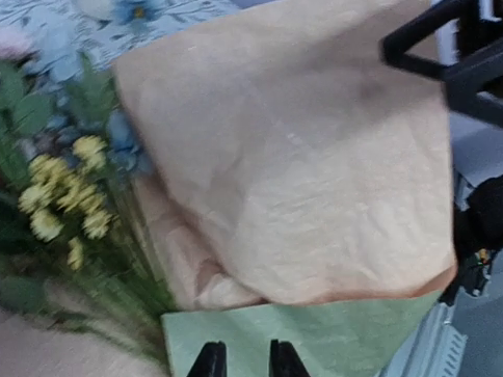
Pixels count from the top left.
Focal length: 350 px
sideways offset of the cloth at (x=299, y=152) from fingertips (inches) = right 1.5
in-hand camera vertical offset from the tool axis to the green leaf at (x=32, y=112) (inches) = up 1.0
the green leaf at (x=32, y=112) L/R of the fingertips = left
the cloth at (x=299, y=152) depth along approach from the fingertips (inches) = 7.5
